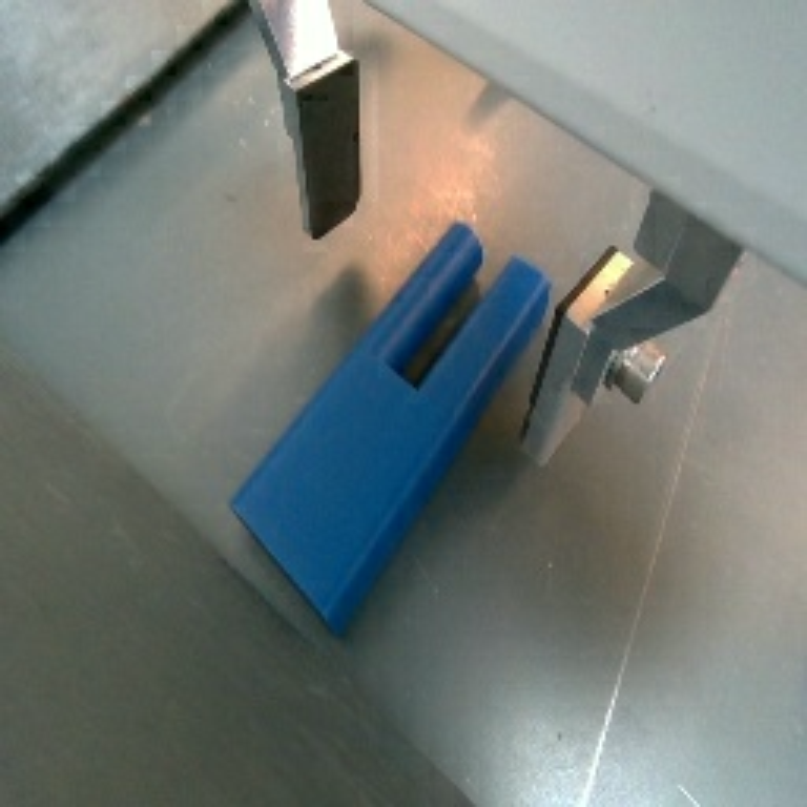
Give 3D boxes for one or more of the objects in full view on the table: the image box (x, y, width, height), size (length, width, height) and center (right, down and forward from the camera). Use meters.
blue plastic block: [233, 224, 316, 410], [0.097, 0.038, 0.015], [0.001, 0.001, 0.145] m

